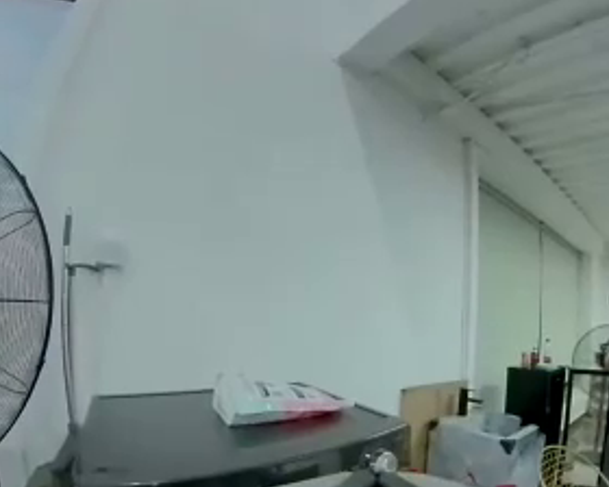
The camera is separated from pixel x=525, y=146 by 257cm.
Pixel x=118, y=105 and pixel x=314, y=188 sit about 85cm from each other.
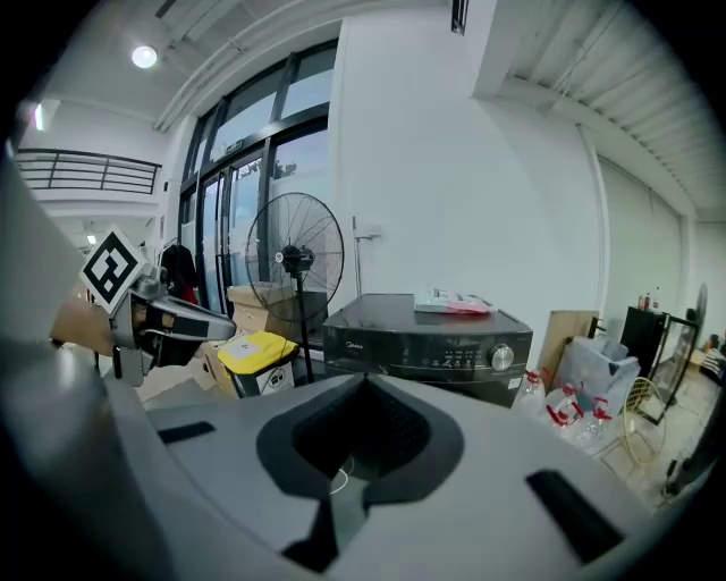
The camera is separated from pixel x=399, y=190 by 107cm.
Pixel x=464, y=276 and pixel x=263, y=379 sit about 138cm from each other.
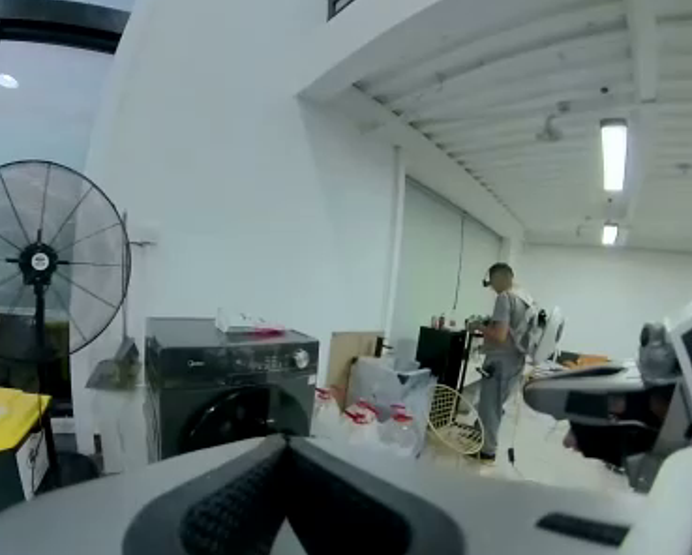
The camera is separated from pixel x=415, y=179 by 320cm.
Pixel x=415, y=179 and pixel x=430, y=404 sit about 235cm from each other.
